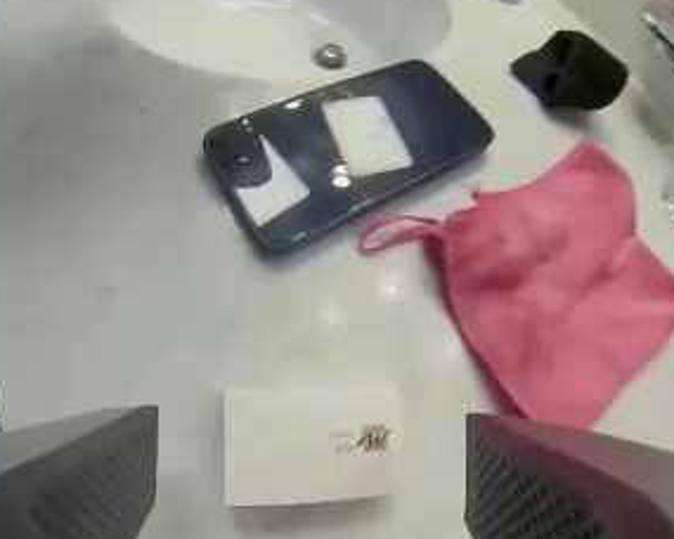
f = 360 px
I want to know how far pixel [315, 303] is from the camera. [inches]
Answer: 6.5 inches.
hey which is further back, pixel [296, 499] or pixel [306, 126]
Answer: Pixel [306, 126].
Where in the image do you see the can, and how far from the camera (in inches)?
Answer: Not in view.
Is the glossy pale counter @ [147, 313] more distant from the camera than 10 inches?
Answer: Nope.
